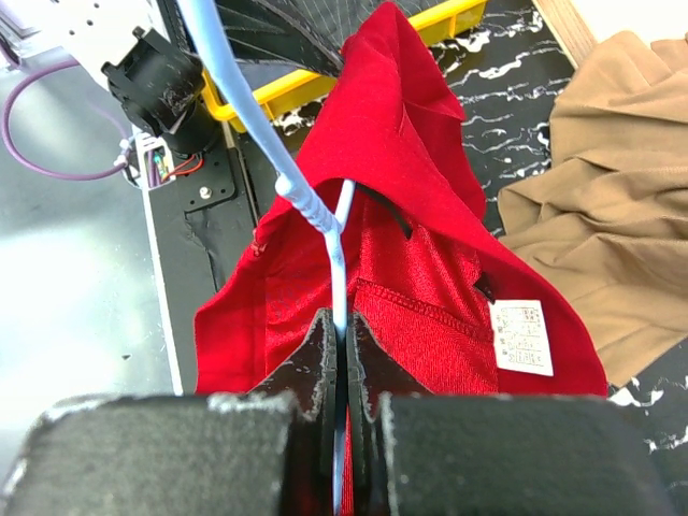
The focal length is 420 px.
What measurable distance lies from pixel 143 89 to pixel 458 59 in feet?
1.211

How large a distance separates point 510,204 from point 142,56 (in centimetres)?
39.9

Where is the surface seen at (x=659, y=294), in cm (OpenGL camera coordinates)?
(27.4, -2.8, -36.7)

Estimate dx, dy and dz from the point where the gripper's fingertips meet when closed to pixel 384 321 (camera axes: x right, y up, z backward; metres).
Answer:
(0.018, -0.007, -0.035)

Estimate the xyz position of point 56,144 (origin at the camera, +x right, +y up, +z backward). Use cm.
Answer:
(-40.5, 16.4, -57.7)

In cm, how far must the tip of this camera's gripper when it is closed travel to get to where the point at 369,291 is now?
4.1

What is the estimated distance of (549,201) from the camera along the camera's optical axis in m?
0.411

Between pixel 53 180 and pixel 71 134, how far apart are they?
7.0 cm

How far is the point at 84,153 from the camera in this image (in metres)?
0.566

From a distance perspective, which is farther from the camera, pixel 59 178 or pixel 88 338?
pixel 59 178

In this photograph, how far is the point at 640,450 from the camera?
0.101 ft

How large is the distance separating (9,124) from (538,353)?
74.9 cm

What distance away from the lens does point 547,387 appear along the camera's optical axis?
16.9cm

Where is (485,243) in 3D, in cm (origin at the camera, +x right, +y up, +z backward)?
(4.9, 0.7, -15.0)

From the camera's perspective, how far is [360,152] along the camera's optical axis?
0.510 ft

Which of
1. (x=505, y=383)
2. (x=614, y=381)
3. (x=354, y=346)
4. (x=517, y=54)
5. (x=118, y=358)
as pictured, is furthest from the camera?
(x=517, y=54)

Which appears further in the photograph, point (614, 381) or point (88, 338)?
point (88, 338)

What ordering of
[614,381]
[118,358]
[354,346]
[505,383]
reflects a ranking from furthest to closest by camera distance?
[118,358], [614,381], [505,383], [354,346]

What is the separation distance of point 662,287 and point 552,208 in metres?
0.117

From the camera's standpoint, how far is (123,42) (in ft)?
1.289

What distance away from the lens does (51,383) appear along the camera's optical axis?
0.471m

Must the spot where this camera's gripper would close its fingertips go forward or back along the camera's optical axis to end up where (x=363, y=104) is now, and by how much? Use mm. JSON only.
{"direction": "forward", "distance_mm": 36}

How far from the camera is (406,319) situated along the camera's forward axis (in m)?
0.185

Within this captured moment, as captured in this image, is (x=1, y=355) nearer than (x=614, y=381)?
No

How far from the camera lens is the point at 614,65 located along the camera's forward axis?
1.430 feet

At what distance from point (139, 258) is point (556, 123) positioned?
50.5 centimetres

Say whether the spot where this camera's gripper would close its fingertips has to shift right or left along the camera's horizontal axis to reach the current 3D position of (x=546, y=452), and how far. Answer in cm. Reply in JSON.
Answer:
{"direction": "right", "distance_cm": 1.6}
